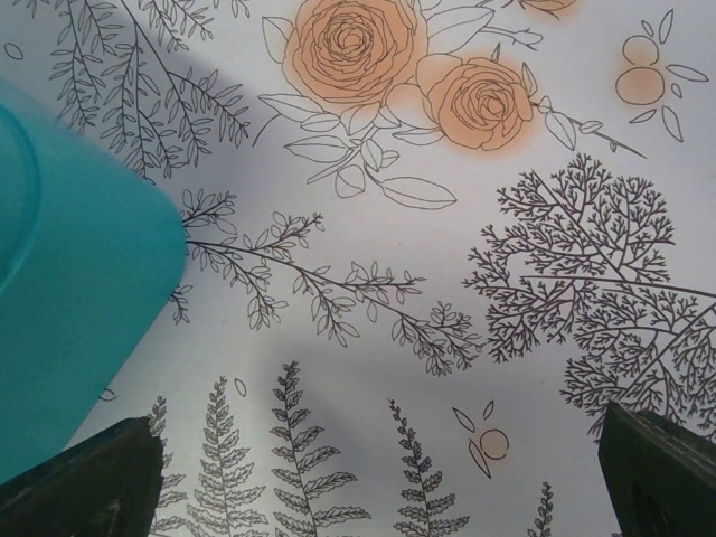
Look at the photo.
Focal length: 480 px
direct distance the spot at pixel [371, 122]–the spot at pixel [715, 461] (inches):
4.3
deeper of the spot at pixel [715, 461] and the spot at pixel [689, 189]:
spot at pixel [689, 189]
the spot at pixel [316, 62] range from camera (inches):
5.5
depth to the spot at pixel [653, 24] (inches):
5.0
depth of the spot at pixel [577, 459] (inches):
4.5
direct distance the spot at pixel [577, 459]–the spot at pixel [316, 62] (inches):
5.0
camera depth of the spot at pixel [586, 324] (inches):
4.7
